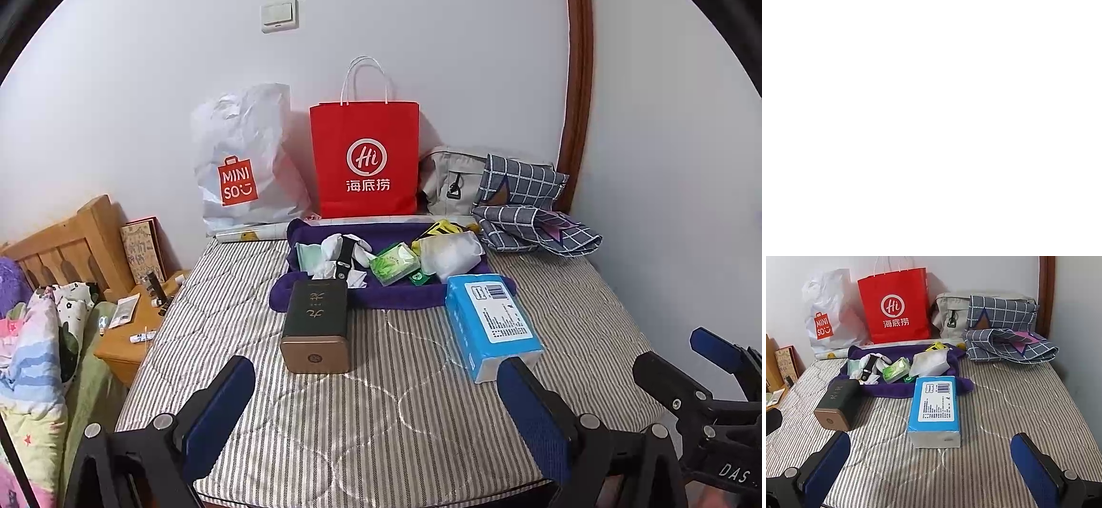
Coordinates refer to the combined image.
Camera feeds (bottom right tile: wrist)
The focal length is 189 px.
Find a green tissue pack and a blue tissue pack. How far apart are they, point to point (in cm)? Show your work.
Green tissue pack: pixel (895, 370), depth ~ 51.0 cm
Blue tissue pack: pixel (935, 410), depth ~ 34.5 cm
Offset across the image ~ 13.2 cm
Depth offset = 51.0 - 34.5 = 16.5 cm
Distance = sqrt(offset across the image**2 + depth offset**2) = sqrt(13.2**2 + 16.5**2) = 21.1 cm
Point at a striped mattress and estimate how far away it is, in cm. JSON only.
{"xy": [958, 477], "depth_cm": 29.3}
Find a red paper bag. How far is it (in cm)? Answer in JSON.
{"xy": [896, 308], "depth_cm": 62.3}
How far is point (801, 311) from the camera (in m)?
0.73
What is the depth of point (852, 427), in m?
0.40
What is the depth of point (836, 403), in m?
0.38
